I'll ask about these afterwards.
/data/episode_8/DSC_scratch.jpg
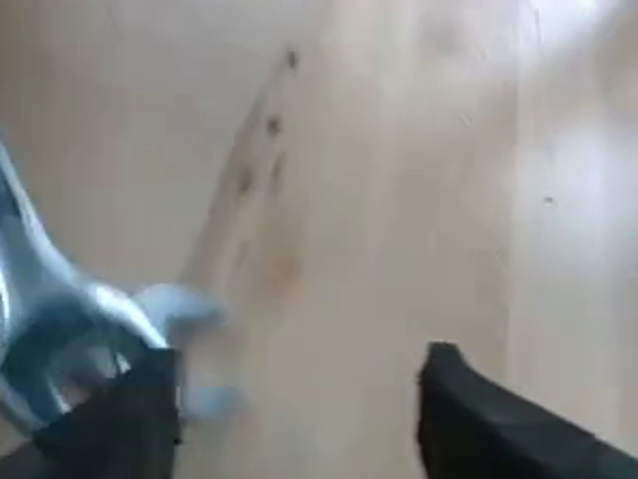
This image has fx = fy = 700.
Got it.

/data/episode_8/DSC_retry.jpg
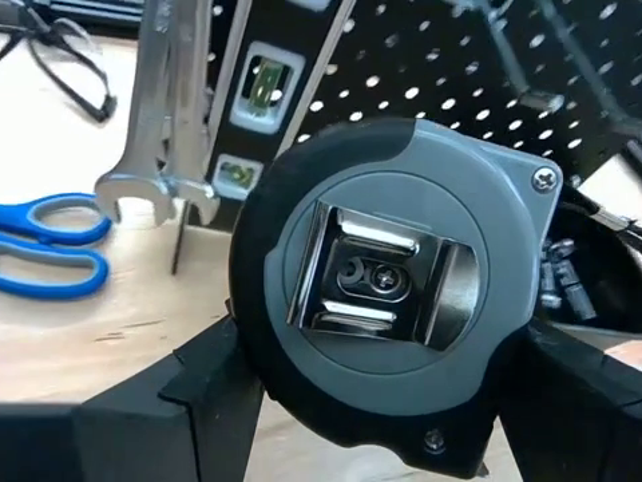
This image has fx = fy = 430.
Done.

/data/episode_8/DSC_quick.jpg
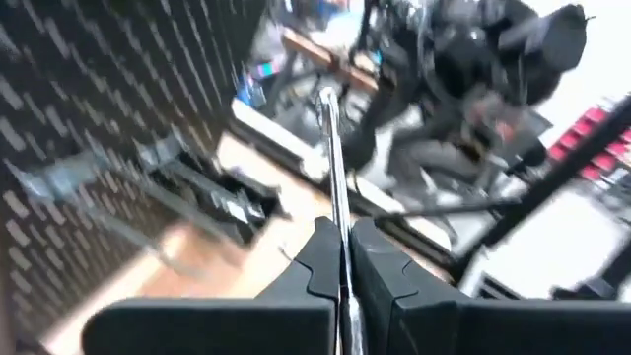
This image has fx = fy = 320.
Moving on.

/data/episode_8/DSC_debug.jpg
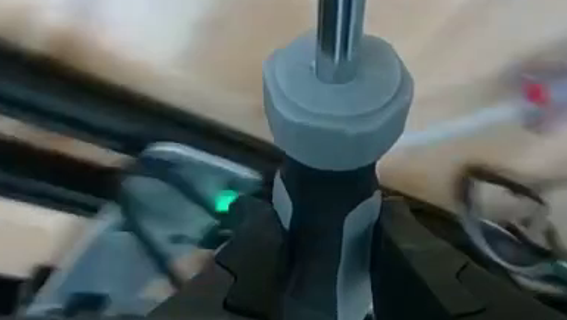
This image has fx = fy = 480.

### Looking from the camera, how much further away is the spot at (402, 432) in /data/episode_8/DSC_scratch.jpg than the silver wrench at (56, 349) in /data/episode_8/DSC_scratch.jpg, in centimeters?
4.0 cm

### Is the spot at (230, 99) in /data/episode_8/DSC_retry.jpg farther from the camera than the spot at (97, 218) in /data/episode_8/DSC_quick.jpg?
No

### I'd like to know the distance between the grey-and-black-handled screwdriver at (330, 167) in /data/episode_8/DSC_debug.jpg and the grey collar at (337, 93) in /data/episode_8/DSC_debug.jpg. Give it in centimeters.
1.2 cm

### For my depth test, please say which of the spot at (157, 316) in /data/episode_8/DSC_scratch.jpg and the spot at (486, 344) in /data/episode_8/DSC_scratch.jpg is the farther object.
The spot at (486, 344) in /data/episode_8/DSC_scratch.jpg

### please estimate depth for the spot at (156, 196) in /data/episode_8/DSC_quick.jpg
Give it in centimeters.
38.0 cm

